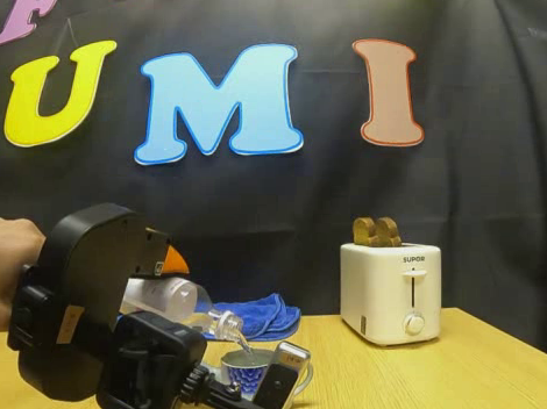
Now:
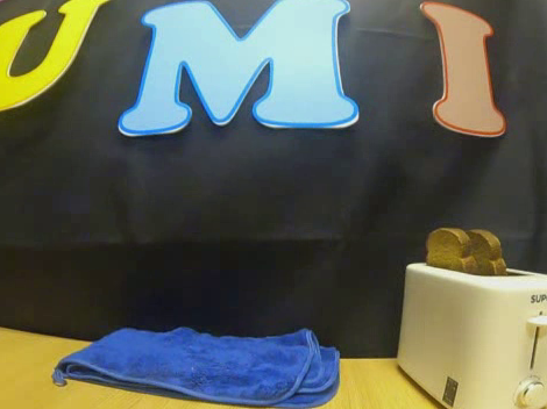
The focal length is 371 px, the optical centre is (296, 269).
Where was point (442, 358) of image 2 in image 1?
[358, 304]
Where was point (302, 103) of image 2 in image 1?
[263, 136]
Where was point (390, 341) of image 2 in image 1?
[336, 301]
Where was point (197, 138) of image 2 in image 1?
[191, 165]
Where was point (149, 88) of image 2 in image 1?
[154, 128]
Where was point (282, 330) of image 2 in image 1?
[258, 296]
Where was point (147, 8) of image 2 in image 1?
[144, 59]
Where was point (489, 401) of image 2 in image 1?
[386, 329]
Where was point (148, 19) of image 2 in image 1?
[146, 69]
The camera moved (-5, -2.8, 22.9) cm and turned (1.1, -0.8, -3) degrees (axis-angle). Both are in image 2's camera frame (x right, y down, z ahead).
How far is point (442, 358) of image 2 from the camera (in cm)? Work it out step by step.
Same point in image 1: (358, 304)
Lens distortion: too large to triangulate
Depth by eye ≈ 37.0 cm
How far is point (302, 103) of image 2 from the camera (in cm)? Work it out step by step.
Same point in image 1: (263, 136)
Lens distortion: too large to triangulate
Depth by eye ≈ 49.3 cm
